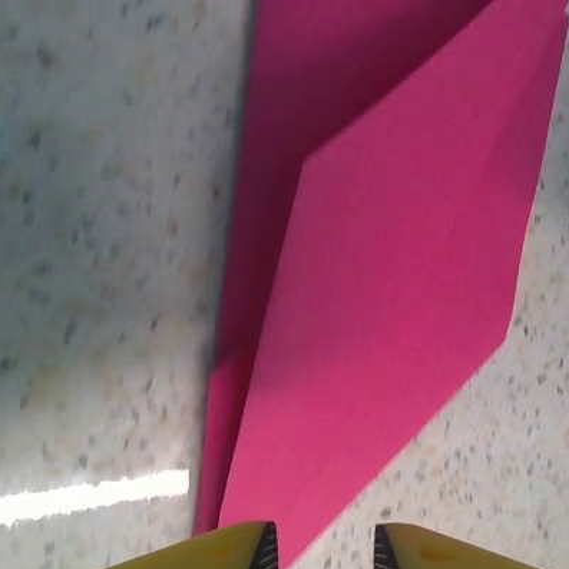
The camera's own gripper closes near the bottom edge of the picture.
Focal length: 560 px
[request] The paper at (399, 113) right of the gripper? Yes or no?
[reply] yes
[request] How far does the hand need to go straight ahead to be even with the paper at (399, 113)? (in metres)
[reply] 0.081 m or so.
